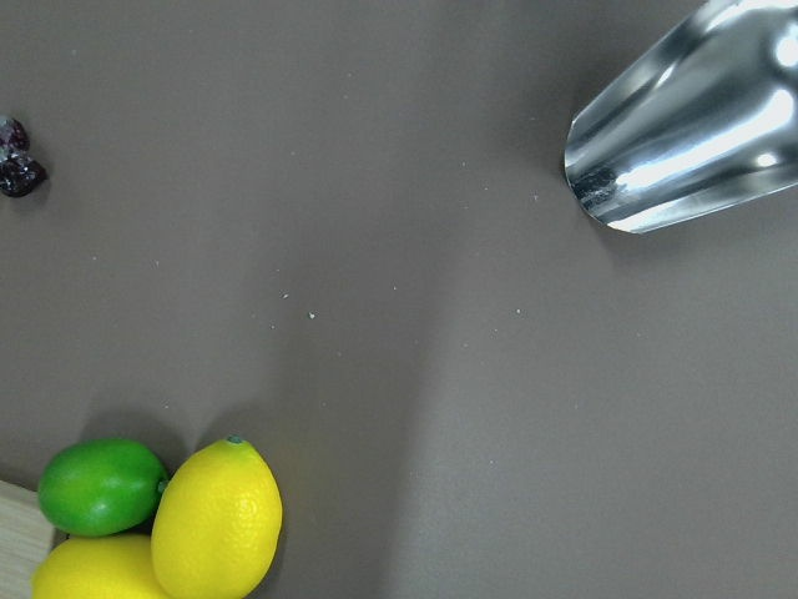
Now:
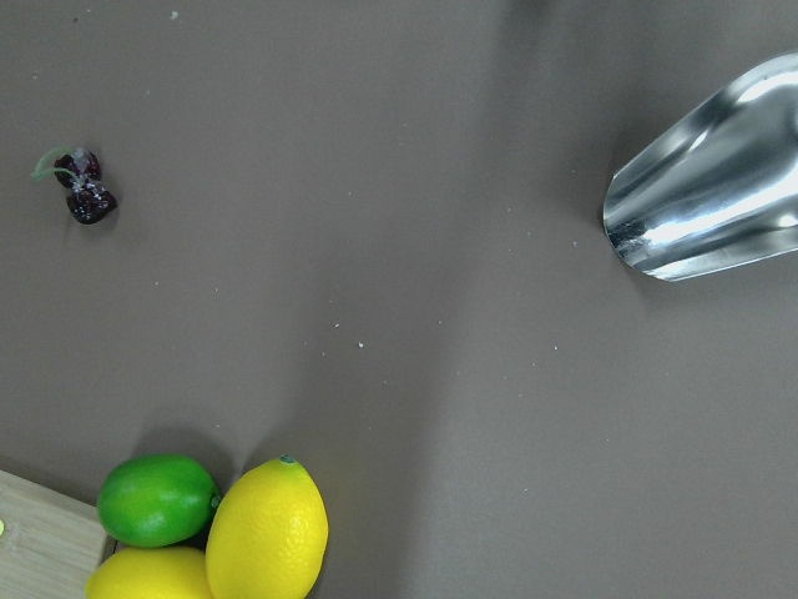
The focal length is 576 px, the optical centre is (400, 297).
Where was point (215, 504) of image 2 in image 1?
[161, 489]
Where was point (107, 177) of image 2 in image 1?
[36, 147]
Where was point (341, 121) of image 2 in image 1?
[279, 74]
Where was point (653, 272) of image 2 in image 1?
[620, 224]
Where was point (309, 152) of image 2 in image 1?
[247, 110]
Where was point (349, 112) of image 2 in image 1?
[288, 64]
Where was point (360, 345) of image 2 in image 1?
[312, 315]
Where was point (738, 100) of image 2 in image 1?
[708, 27]
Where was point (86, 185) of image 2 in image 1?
[11, 155]
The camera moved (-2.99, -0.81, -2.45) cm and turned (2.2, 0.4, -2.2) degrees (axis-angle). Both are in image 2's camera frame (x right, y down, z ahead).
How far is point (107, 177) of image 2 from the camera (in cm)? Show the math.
Match in image 1: (36, 147)
Lens distortion: small
Corrected for the turn = (36, 147) rotated by (-2.2, -0.4, 2.2) degrees = (39, 156)
Disparity in x = 39 - 107 = -68 px
Pixels from centre = 39 - 400 = -361 px
Depth = (focal length · move right - pixels from centre · move ahead) / disparity = (576 · (-2.99) - (-361) · (-2.45)) / (-68) = (-1722.24 - 884.45) / (-68) = -2606.69 / (-68) = 38.3 cm
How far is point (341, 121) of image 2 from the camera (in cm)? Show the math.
Match in image 1: (279, 74)
Lens distortion: small
Corrected for the turn = (279, 74) rotated by (-2.2, -0.4, 2.2) degrees = (285, 94)
Disparity in x = 285 - 341 = -56 px
Pixels from centre = 285 - 400 = -115 px
Depth = (focal length · move right - pixels from centre · move ahead) / disparity = (576 · (-2.99) - (-115) · (-2.45)) / (-56) = (-1722.24 - 281.75) / (-56) = -2003.99 / (-56) = 35.8 cm
